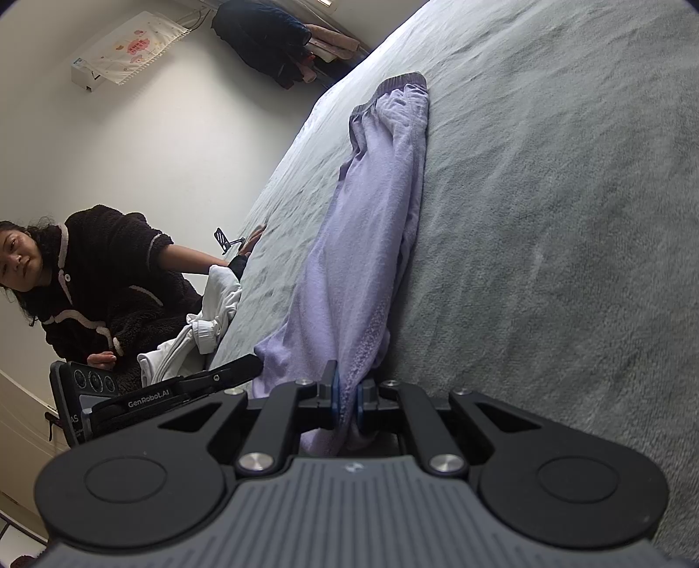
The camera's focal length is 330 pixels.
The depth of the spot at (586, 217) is 8.8 cm.
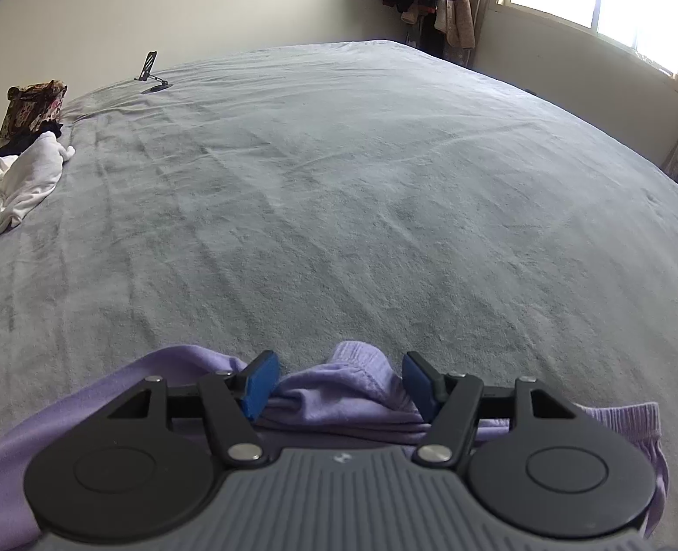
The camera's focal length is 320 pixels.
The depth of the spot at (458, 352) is 16.6 cm.
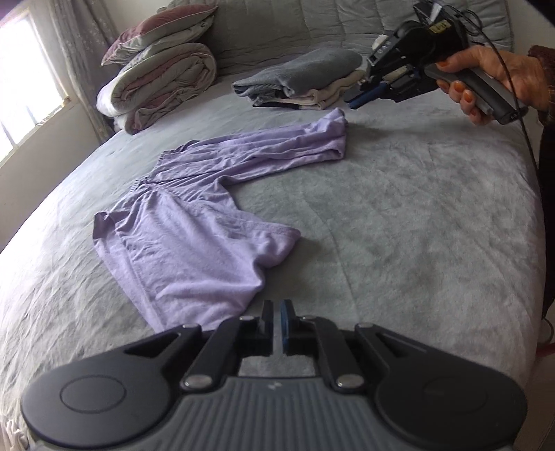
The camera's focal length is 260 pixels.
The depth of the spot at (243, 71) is 93.2 cm.
